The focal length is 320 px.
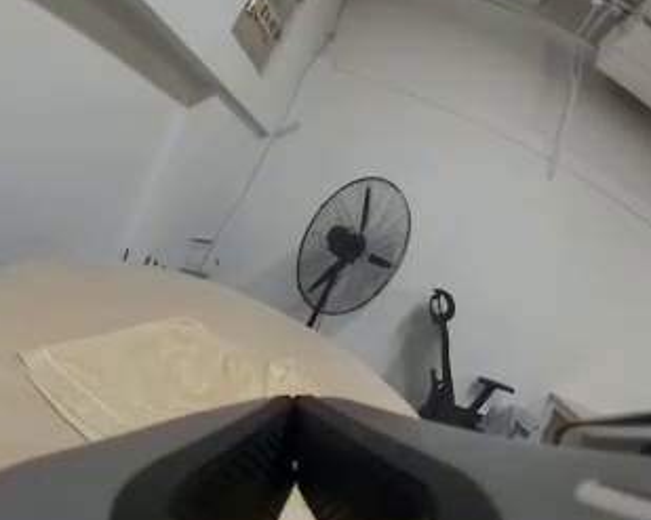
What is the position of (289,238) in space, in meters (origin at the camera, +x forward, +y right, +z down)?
(1.979, -0.224, -0.133)

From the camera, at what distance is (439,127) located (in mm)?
1863

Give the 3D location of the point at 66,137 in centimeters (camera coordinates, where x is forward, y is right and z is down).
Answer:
(79.7, -84.3, -39.8)

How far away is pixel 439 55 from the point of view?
183.2 cm

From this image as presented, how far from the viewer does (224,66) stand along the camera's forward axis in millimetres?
1173

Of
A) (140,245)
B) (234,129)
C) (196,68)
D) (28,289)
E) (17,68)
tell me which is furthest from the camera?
(234,129)

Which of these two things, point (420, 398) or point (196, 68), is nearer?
point (196, 68)

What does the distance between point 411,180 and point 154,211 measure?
1.468 metres

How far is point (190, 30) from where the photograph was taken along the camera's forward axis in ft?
2.943

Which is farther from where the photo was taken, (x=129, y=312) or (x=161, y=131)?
(x=161, y=131)

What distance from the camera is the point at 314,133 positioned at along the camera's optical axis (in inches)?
76.22

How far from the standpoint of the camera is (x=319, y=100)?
192.6cm

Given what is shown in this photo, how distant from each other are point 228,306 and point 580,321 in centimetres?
217.9

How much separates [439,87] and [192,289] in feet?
6.292

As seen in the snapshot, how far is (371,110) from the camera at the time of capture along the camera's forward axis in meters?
1.902

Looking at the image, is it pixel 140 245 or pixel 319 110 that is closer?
pixel 140 245

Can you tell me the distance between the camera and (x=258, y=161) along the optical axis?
1.959 metres

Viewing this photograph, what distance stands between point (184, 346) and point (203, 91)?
124.1cm

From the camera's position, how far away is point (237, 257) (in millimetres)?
2007

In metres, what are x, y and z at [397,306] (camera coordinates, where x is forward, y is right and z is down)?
(1.945, 0.443, 0.287)

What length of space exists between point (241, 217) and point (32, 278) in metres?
1.554

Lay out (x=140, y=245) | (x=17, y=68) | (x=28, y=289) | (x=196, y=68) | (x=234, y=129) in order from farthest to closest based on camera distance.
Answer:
(x=234, y=129)
(x=140, y=245)
(x=196, y=68)
(x=17, y=68)
(x=28, y=289)

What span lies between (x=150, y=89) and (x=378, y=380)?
4.361 ft
